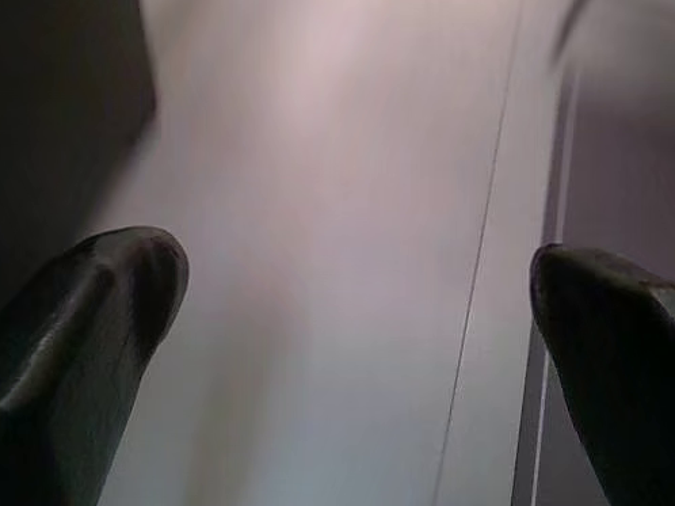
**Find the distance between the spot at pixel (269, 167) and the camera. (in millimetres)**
953 millimetres

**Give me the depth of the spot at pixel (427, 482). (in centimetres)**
78.1 centimetres

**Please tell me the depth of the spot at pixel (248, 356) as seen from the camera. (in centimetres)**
81.9 centimetres

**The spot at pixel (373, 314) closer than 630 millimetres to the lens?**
No

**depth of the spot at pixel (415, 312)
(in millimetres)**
875 millimetres

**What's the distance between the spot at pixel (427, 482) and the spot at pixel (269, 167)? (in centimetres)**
55.1 centimetres

